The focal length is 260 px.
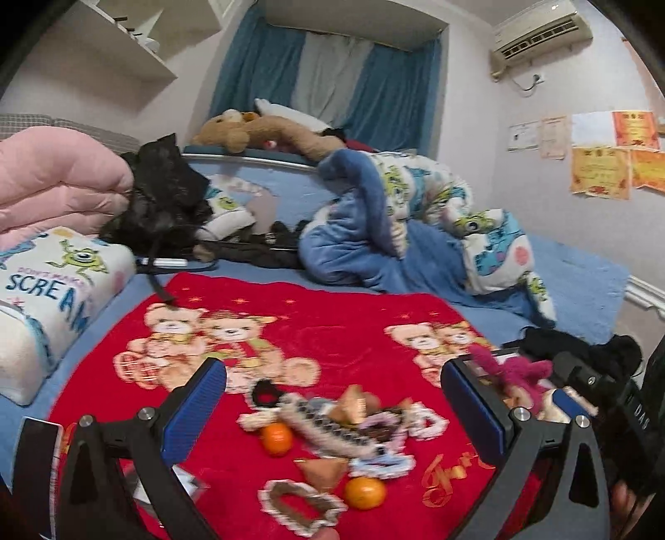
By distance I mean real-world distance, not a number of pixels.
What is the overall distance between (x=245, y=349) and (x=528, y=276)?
122.7cm

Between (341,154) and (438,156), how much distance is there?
76.3 centimetres

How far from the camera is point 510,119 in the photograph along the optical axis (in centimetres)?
110.8

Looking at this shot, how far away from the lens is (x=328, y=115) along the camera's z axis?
1.674 m

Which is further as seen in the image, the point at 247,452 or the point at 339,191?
the point at 339,191

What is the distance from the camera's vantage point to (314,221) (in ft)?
3.336

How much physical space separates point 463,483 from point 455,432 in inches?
3.79

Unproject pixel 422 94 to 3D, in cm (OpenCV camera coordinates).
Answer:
(66.0, -139.8, 141.0)

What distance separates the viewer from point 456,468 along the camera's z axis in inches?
9.16

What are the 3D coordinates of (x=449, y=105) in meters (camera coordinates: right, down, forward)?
(0.738, -1.124, 1.184)

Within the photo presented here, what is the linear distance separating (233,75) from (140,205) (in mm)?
1376

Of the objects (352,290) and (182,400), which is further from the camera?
(352,290)

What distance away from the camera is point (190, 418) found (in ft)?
0.229

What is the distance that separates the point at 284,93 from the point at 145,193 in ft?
4.993

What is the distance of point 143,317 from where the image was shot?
16.54 inches

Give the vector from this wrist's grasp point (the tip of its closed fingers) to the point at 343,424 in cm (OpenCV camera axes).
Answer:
(1.3, 13.7, 14.7)

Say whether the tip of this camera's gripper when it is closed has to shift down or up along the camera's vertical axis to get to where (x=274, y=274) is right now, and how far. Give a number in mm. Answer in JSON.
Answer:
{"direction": "up", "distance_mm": 71}

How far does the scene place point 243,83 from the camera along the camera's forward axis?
1435 millimetres

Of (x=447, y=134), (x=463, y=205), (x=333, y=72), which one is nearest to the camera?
(x=463, y=205)

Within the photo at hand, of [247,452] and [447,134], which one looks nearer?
[247,452]

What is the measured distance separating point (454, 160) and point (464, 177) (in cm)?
12.4

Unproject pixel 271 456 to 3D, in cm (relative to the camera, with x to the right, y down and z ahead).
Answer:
(-6.9, 19.5, 23.4)

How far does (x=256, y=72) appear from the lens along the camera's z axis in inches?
56.94

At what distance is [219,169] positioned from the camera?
46.85 inches

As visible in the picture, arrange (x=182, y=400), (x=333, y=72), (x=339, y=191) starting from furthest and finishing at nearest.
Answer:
(x=333, y=72) → (x=339, y=191) → (x=182, y=400)

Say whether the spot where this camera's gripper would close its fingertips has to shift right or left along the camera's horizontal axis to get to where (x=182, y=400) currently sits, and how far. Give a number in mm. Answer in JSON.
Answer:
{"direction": "left", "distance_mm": 51}

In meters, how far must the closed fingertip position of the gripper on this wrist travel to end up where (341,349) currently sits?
0.392
